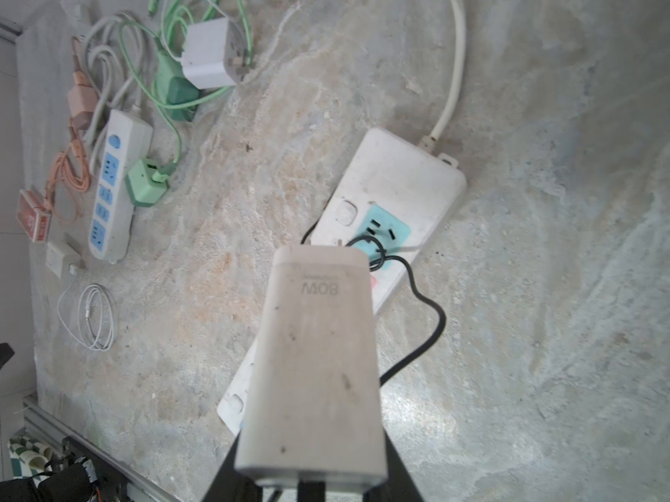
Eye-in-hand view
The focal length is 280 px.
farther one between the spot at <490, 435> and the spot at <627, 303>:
the spot at <490, 435>
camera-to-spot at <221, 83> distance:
30.0 centimeters
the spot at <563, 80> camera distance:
19.9 centimeters
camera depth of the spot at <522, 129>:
20.8 centimeters
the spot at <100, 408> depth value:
44.6 centimeters
